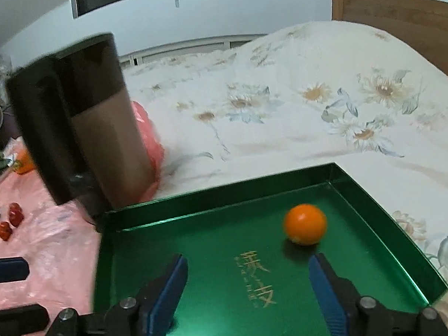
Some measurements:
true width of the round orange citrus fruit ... 43 mm
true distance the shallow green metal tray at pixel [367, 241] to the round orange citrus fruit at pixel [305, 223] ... 85 mm
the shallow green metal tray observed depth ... 226 mm
